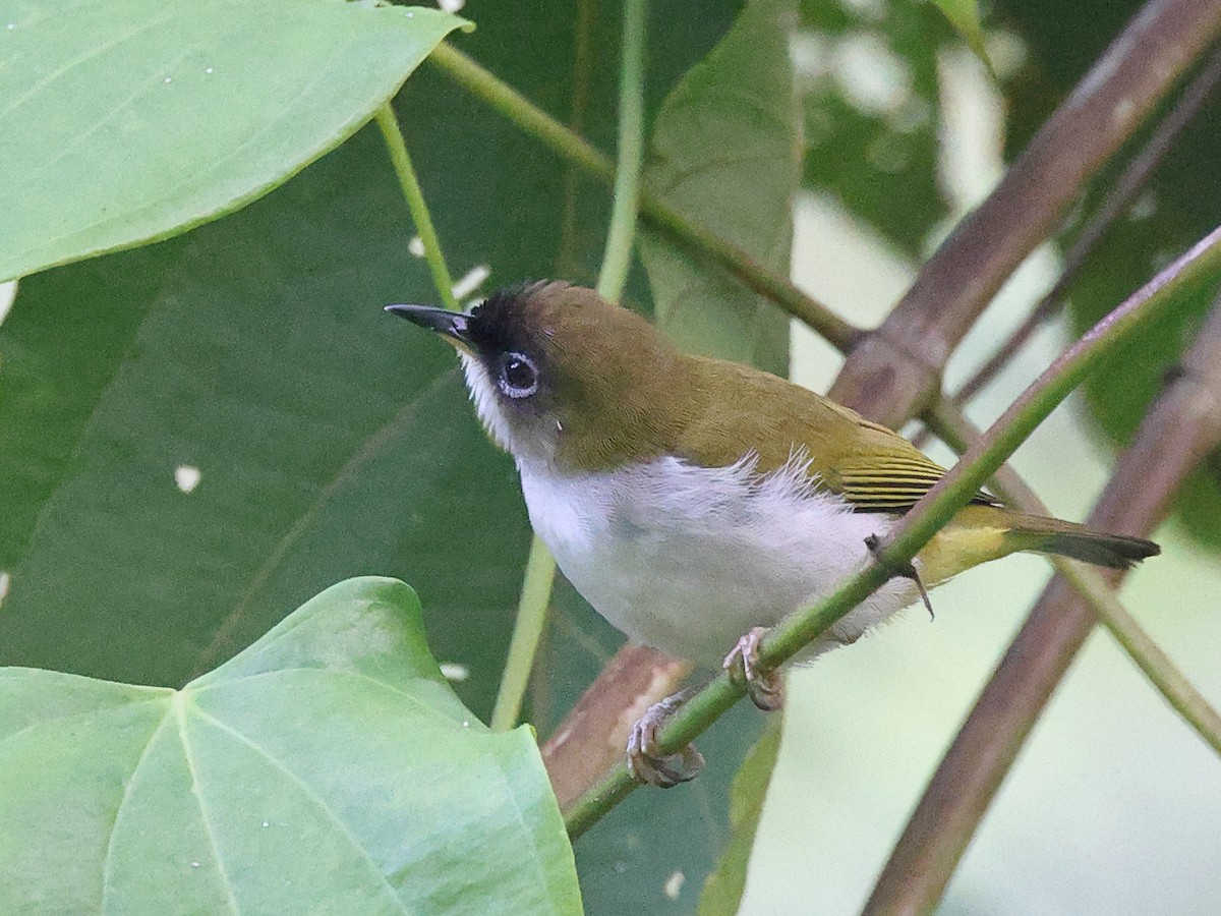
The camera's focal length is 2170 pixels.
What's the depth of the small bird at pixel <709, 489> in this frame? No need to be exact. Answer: That's 295 mm.
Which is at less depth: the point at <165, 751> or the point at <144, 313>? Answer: That would be the point at <165, 751>.
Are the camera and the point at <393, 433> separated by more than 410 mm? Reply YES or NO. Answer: NO.
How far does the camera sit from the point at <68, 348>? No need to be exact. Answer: Looks like 294 mm.
